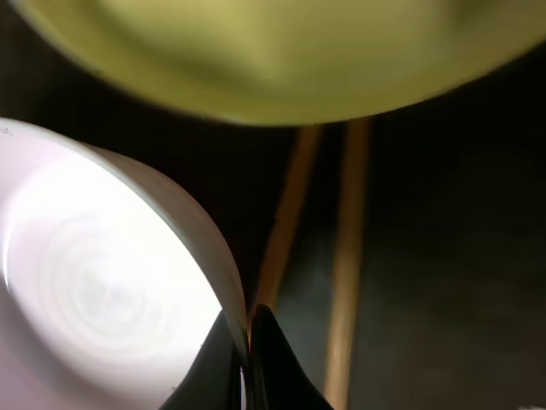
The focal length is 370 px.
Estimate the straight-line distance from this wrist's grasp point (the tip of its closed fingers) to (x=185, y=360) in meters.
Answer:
0.046

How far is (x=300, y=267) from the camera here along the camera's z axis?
128 mm

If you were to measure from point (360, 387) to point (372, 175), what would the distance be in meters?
0.076

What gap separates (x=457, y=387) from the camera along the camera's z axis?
0.435 ft

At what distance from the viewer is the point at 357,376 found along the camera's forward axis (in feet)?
0.443

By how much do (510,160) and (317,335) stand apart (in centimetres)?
8.2

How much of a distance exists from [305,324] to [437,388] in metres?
0.050

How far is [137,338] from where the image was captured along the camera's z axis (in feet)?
0.427

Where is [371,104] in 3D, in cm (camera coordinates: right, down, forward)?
(2.9, -3.0, 11.2)

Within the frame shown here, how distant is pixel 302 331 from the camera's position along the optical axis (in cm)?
13.3

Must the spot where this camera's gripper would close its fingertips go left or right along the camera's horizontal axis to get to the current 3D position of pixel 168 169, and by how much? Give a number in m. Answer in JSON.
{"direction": "left", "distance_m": 0.026}

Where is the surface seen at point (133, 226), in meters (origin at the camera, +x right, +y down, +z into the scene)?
(-0.047, 0.007, 0.120)

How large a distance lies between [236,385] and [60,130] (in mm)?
108

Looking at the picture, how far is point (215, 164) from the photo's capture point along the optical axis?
0.123 m

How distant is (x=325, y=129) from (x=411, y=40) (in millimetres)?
34

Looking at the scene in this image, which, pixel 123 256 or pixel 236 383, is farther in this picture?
pixel 123 256

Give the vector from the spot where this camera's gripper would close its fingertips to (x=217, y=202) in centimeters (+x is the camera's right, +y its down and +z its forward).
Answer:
(-1.0, -3.5, 3.1)

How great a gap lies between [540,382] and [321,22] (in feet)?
0.445

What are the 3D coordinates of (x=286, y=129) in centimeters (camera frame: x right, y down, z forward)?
(0.4, -2.4, 11.9)

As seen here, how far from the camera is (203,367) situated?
6.6 centimetres

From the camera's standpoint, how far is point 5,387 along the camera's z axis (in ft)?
0.406

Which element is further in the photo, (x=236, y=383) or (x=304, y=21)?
(x=304, y=21)

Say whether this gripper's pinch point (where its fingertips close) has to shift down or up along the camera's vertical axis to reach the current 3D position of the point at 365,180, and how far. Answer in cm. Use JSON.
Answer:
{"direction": "up", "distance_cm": 4.2}

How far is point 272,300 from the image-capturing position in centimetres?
13.1
